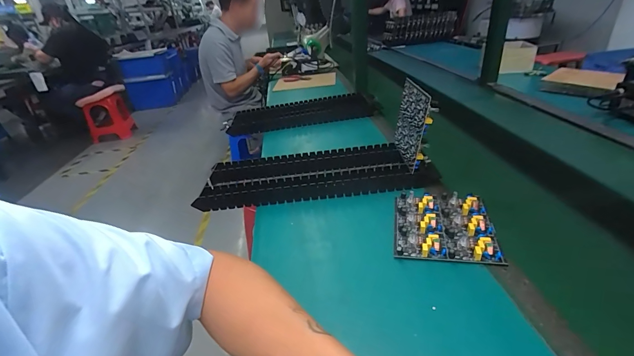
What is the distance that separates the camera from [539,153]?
0.628m

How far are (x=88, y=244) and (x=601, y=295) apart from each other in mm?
563

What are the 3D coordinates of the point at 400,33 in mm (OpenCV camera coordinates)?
(485, -843, 1863)

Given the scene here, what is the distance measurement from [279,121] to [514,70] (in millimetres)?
844

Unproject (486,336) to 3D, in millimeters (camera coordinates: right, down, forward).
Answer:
(172, 161, 324)

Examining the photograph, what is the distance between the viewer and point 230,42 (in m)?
1.684

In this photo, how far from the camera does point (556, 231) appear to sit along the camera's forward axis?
0.468 meters

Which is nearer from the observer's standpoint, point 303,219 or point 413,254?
point 413,254

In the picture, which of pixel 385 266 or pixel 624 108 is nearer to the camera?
pixel 385 266

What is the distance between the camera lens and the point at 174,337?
31.6 cm

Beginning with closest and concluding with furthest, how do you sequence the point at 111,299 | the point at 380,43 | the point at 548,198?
the point at 111,299
the point at 548,198
the point at 380,43

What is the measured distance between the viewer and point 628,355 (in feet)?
1.089

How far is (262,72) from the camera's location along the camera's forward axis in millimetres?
1660

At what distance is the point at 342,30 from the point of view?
62.87 inches

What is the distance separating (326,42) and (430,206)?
1.456 m

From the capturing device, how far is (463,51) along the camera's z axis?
4.814 ft

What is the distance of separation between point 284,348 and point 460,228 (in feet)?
0.972

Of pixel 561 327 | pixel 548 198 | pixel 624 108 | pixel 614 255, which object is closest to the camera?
pixel 561 327

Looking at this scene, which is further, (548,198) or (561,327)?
(548,198)

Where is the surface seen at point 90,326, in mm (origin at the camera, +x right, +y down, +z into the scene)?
(-178, 117, 252)

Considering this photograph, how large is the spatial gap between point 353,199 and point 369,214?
59mm

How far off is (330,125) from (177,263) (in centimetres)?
62.8

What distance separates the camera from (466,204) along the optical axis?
478 millimetres
